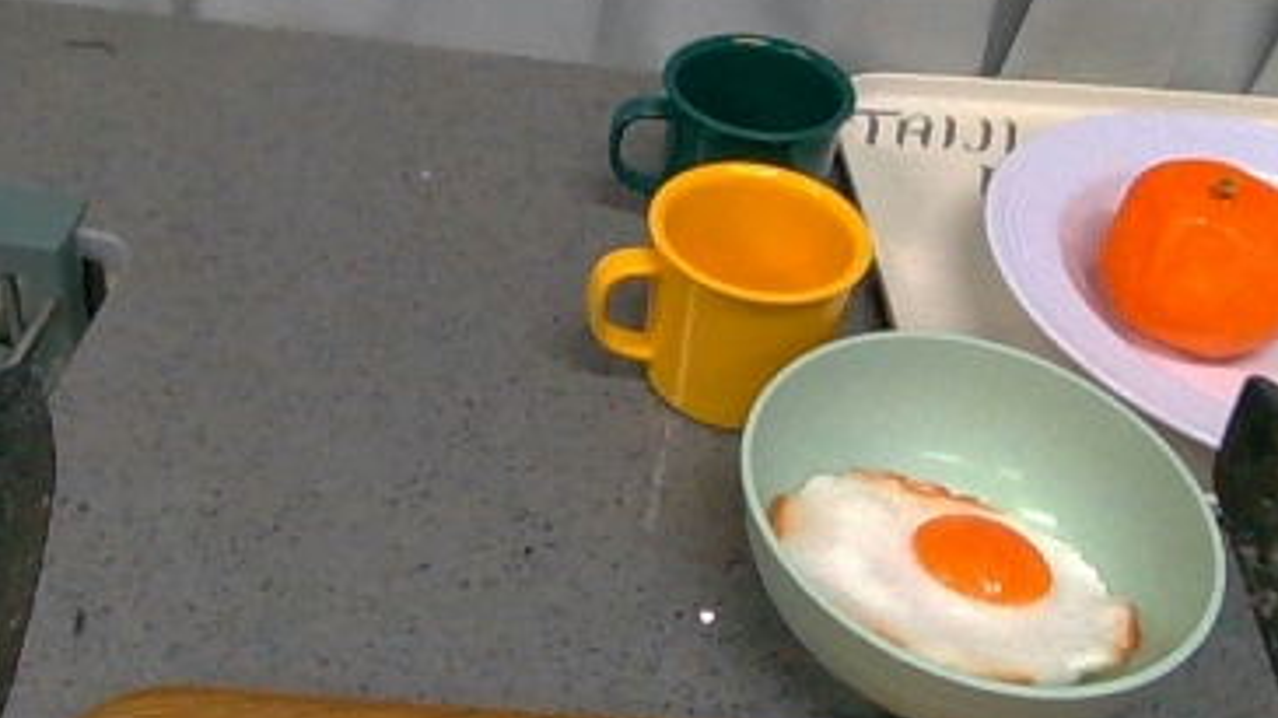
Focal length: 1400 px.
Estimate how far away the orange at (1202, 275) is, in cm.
53.4
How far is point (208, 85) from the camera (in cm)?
67.1
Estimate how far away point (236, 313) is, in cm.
53.3
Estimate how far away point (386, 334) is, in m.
0.525
